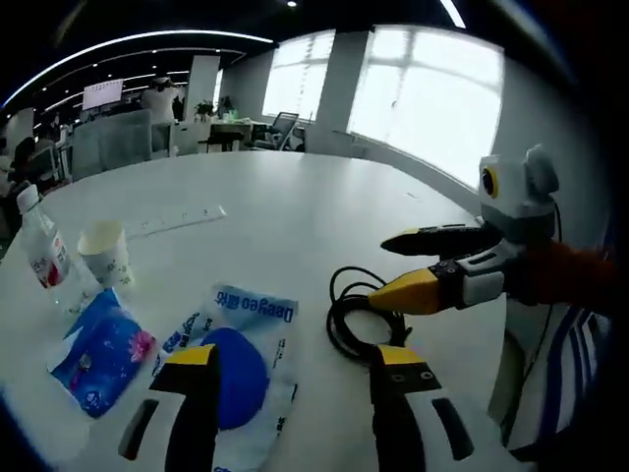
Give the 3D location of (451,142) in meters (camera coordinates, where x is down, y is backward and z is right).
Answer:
(-0.935, -1.309, 1.263)

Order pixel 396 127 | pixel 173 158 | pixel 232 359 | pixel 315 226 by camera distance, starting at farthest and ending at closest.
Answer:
pixel 396 127
pixel 173 158
pixel 315 226
pixel 232 359

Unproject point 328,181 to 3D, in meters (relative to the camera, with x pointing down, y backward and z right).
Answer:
(-0.207, -0.611, 0.066)

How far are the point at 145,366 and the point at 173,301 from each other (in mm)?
95

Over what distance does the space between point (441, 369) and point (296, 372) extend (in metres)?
0.192

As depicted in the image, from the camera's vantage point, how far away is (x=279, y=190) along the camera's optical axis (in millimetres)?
503

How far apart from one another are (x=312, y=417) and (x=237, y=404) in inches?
2.78

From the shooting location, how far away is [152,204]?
38.5 cm

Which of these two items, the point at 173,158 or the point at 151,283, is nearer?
the point at 151,283

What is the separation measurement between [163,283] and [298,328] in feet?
0.635

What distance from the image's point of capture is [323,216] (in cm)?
43.1

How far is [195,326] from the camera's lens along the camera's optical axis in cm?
20.1

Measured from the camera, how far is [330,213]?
448mm

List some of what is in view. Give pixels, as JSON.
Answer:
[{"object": "potted plant", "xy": [204, 108]}]

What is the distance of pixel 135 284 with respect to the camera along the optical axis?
0.723 feet

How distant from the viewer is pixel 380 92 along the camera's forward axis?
1.693m

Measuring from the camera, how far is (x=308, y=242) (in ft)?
1.165

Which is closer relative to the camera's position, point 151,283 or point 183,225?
point 151,283
